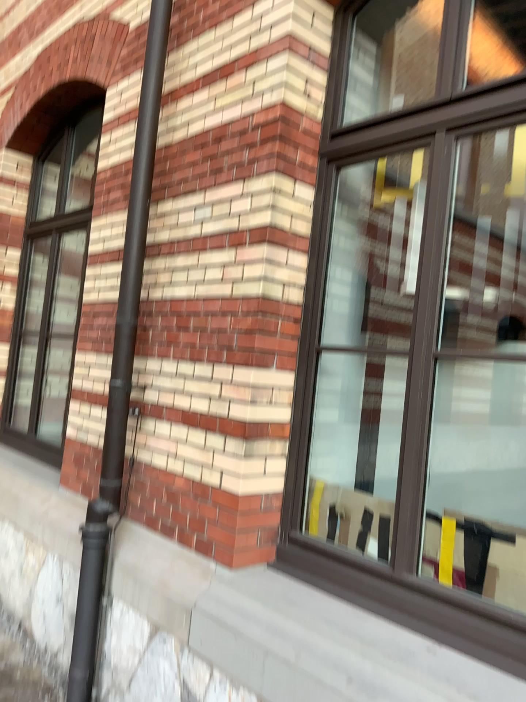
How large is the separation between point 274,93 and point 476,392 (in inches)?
58.5

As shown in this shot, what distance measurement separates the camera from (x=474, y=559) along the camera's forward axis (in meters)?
1.88

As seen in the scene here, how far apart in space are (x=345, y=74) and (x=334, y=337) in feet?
3.83

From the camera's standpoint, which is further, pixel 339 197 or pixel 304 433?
pixel 339 197

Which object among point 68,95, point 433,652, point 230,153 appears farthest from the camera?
point 68,95

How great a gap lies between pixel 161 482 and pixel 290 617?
36.7 inches

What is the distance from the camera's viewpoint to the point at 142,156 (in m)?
2.74

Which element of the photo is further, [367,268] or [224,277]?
[367,268]

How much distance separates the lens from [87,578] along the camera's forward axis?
2.66 metres

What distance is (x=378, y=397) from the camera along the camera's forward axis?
2.71 meters

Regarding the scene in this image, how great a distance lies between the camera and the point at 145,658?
2465 mm

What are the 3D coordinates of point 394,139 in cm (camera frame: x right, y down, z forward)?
(50, -77, 221)

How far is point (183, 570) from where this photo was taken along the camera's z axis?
7.82ft

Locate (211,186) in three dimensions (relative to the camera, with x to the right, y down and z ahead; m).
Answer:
(-0.23, -0.70, 2.60)

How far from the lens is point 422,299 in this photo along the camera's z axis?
204 cm

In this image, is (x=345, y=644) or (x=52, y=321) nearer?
(x=345, y=644)

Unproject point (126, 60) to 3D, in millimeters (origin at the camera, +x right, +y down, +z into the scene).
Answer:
(-775, -1612, 3324)

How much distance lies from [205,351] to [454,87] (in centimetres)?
139

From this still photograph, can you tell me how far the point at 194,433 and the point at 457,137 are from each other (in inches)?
61.0

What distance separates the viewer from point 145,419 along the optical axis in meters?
2.80

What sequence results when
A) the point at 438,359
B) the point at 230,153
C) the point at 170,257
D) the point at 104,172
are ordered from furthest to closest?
the point at 104,172
the point at 170,257
the point at 230,153
the point at 438,359

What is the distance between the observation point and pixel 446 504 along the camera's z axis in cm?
238

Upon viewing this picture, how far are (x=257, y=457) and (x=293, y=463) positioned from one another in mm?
162
